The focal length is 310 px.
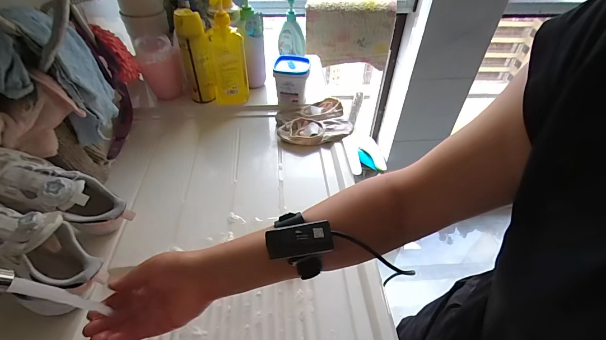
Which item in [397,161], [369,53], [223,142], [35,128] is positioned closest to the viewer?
[35,128]

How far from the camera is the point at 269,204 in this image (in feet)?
2.30

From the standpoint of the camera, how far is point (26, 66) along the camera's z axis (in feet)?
1.51

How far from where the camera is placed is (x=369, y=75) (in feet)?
5.03

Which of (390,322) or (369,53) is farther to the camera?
(369,53)

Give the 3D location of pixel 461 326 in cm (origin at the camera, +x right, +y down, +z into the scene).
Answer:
(16.9, 16.6, 33.2)

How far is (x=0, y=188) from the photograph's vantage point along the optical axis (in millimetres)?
439

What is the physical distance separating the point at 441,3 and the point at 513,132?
0.88m

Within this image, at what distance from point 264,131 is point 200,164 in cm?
18.4

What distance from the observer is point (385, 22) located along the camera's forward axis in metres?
1.06

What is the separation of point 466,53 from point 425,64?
16.5cm

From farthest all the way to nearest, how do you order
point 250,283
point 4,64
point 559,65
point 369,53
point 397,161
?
point 397,161
point 369,53
point 4,64
point 250,283
point 559,65

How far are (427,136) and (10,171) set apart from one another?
1.32 meters

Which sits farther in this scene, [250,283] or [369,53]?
[369,53]

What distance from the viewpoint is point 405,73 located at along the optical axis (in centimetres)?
134.8

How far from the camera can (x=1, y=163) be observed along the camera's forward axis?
1.488 ft

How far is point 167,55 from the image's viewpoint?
0.74 m

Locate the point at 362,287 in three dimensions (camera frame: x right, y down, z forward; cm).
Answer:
(9.5, 18.9, 50.0)

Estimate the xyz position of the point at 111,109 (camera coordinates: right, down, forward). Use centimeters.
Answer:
(-35.7, -11.3, 58.3)

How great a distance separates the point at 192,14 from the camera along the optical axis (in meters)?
0.69

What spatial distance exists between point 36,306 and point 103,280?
88 millimetres

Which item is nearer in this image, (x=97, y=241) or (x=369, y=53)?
(x=97, y=241)

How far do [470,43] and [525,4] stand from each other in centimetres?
20.8
